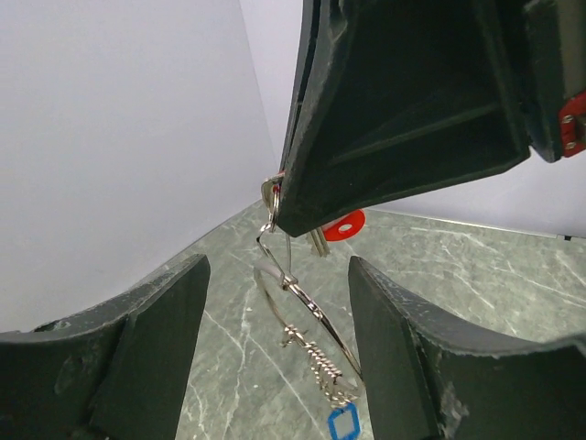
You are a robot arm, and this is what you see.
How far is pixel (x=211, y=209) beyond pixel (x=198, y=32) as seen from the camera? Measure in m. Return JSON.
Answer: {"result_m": 0.121}
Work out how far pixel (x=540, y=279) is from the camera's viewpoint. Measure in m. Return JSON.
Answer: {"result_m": 0.491}
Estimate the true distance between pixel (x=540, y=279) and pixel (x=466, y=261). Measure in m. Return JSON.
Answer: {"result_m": 0.097}
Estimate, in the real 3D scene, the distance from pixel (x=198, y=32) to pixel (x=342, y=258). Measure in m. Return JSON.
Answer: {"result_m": 0.521}
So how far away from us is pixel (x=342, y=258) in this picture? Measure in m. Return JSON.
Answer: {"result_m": 0.624}
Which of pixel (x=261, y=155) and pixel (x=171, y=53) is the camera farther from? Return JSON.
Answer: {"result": "pixel (x=261, y=155)"}
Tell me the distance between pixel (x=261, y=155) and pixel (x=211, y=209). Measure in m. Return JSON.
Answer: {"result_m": 0.195}
